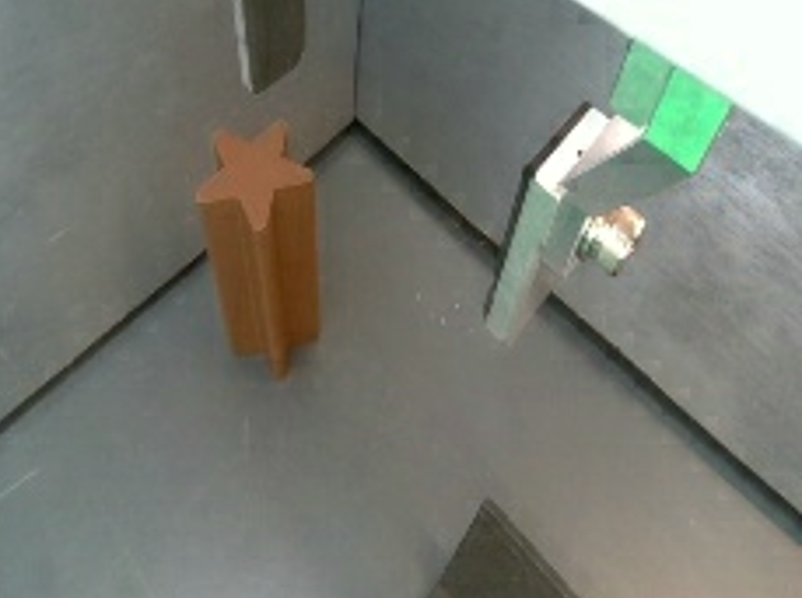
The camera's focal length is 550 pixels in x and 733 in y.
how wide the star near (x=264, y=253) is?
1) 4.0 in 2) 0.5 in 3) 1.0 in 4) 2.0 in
4) 2.0 in
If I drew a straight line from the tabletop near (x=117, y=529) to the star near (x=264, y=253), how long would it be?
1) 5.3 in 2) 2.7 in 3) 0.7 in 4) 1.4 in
1) 5.3 in
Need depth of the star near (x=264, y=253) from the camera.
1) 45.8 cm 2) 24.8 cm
2) 24.8 cm
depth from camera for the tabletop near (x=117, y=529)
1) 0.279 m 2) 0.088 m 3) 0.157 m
1) 0.279 m
